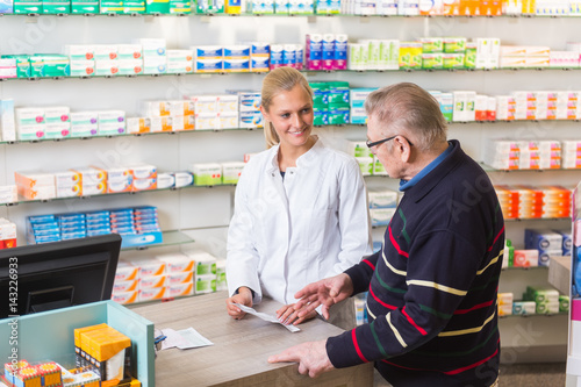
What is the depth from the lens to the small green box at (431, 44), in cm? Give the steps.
Edges: (420, 41), (443, 41)
True size across the line of sight ≈ 15.2 cm
Apparent size = 443 - 420 = 23 px
Focal length ≈ 760 px
Distance = focal length × true size / apparent size = 760 × 15.2 / 23 = 502.3 cm
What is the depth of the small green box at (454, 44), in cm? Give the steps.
Edges: (443, 45), (466, 45)
True size across the line of sight ≈ 15.3 cm
Apparent size = 466 - 443 = 23 px
Distance = focal length × true size / apparent size = 760 × 15.3 / 23 = 505.6 cm
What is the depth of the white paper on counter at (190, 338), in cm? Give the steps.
Edges: (161, 345), (213, 342)
True size across the line of sight ≈ 17.0 cm
Apparent size = √((213 - 161)² + (345 - 342)²) = 52 px
Distance = focal length × true size / apparent size = 760 × 17.0 / 52 = 248.5 cm
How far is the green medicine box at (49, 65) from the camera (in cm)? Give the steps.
Edges: (30, 66), (69, 65)
True size across the line of sight ≈ 21.8 cm
Apparent size = √((69 - 30)² + (66 - 65)²) = 39 px
Distance = focal length × true size / apparent size = 760 × 21.8 / 39 = 424.8 cm
